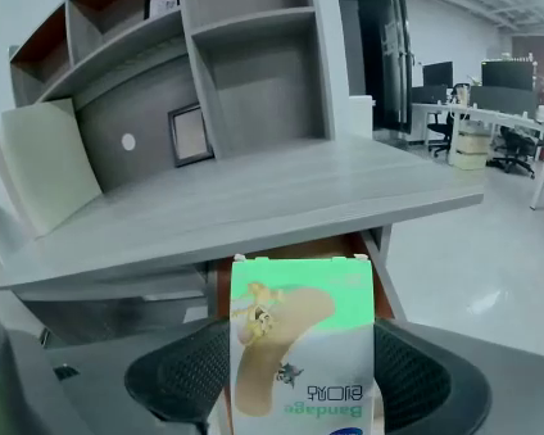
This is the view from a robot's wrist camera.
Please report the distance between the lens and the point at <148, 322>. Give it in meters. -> 0.63
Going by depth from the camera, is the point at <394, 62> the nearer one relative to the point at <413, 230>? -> nope
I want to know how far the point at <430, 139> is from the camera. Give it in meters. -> 2.41
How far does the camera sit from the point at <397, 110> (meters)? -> 2.21
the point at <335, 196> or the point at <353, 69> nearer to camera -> point at <335, 196>
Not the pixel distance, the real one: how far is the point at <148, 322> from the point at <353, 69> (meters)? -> 3.77
